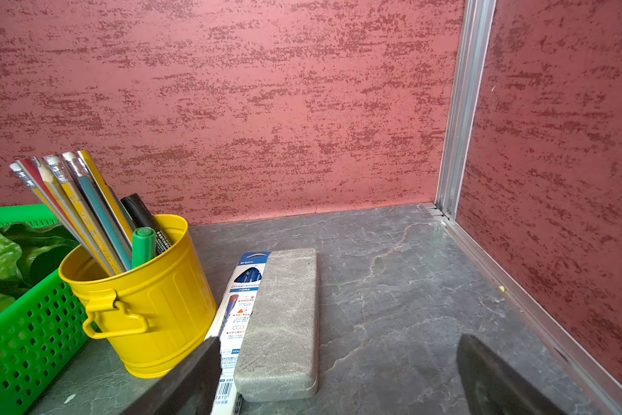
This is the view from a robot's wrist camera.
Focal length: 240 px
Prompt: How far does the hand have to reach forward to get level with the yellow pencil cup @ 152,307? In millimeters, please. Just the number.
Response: 83

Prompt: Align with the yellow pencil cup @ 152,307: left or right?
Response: left

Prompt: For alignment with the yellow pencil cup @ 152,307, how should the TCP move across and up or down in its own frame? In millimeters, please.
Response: 152 left; 66 down

